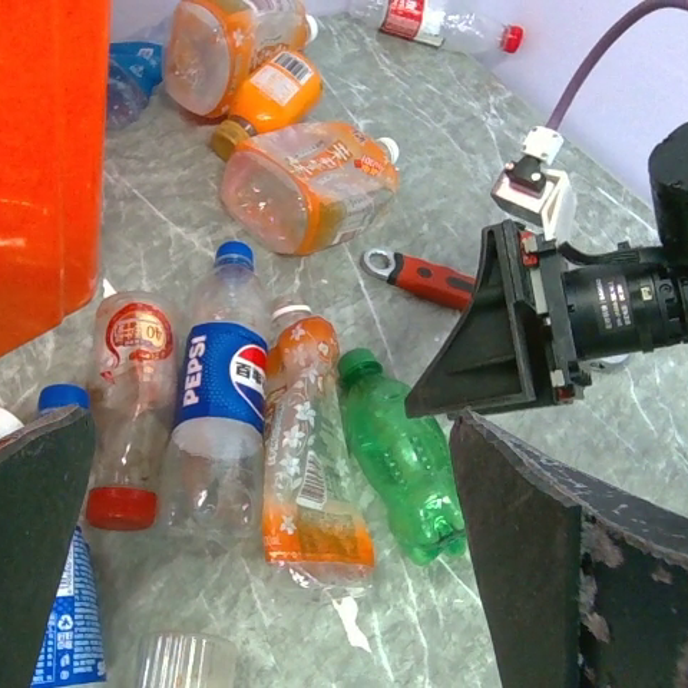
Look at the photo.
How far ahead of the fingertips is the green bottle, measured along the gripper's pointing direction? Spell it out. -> thirteen centimetres
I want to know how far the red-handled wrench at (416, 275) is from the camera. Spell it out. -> fifty-five centimetres
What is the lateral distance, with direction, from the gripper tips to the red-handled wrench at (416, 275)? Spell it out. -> eleven centimetres to the right
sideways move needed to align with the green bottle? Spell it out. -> seven centimetres to the right
